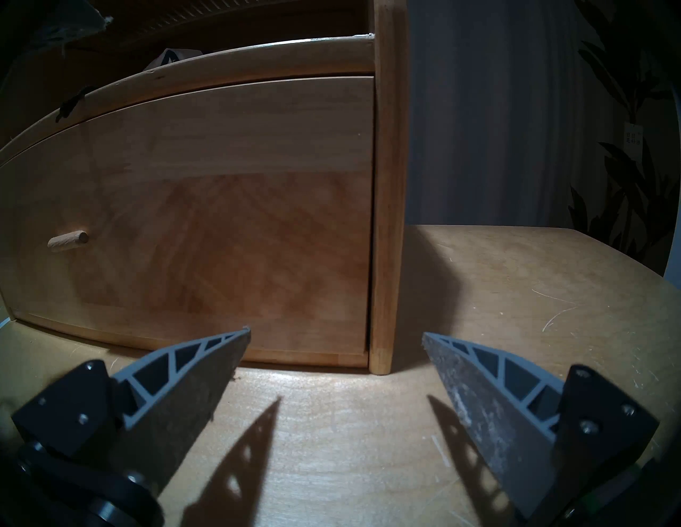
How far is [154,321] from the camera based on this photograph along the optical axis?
0.497 feet

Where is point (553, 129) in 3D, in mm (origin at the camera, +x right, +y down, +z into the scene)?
(815, -496, 814)

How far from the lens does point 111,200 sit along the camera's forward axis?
12.1 cm

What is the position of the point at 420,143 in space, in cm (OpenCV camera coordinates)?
(29.0, -40.8, 85.9)

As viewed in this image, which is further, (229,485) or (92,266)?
(92,266)

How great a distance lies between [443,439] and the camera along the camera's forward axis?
112mm

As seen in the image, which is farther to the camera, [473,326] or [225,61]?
[473,326]

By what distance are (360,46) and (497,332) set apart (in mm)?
202

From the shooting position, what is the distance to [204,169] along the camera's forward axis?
0.112 metres

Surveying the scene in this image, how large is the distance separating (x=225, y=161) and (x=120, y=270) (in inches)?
3.85

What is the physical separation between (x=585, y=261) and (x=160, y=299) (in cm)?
48.0

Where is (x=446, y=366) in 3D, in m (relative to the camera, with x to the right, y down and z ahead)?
(0.040, 0.038, 0.089)

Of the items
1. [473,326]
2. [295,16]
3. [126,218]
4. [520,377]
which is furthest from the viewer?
[295,16]

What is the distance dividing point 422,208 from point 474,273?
710 mm

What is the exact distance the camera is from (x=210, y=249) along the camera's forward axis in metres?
0.128

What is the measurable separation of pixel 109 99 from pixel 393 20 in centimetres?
13.8

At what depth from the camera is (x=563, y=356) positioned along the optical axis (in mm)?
153

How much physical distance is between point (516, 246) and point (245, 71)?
1.333ft

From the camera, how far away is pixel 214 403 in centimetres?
8.2

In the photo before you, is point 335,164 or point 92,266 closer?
point 335,164

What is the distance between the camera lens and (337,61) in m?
0.095

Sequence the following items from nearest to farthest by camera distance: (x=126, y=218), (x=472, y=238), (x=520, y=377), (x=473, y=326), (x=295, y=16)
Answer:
(x=520, y=377) → (x=126, y=218) → (x=473, y=326) → (x=295, y=16) → (x=472, y=238)

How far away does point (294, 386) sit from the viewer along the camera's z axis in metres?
0.146
